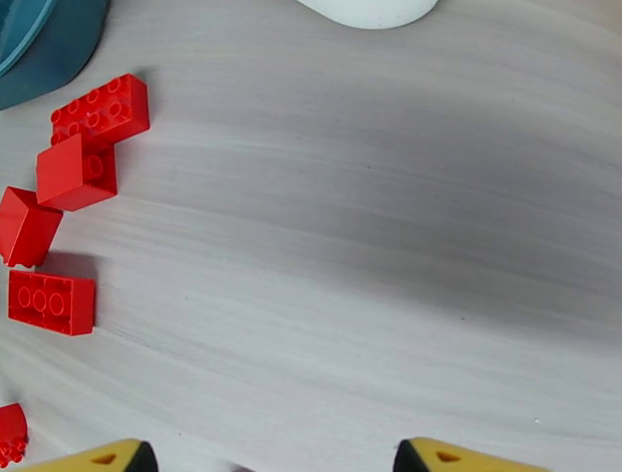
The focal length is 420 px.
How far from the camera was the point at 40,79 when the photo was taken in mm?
215

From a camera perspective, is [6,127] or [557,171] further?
[6,127]

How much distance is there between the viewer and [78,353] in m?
0.220

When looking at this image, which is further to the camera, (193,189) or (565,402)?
(193,189)

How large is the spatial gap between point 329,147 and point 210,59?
0.088 meters

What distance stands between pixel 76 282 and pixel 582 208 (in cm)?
26.3

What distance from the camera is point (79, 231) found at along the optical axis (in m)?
0.226

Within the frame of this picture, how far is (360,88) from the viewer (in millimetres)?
197

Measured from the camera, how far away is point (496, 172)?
180 mm

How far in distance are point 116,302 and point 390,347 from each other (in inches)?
5.87

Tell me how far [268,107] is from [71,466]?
18.3cm

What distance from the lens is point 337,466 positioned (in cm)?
18.2

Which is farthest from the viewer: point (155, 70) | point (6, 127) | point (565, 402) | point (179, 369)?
point (6, 127)

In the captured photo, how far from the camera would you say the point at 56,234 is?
23.1 cm

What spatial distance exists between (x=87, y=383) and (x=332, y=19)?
9.87 inches

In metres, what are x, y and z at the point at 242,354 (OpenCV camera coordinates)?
(-0.033, 0.057, 0.197)

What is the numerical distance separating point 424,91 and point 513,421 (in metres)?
0.163

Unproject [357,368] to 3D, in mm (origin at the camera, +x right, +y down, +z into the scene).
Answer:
(22, 60, 185)

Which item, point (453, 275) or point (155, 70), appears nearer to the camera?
point (453, 275)

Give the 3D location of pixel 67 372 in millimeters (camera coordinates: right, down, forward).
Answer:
(-152, 85, 220)

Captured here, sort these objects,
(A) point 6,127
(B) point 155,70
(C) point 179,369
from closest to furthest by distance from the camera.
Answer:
1. (C) point 179,369
2. (B) point 155,70
3. (A) point 6,127

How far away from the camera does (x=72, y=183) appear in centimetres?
19.3

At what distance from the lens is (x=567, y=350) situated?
164 mm
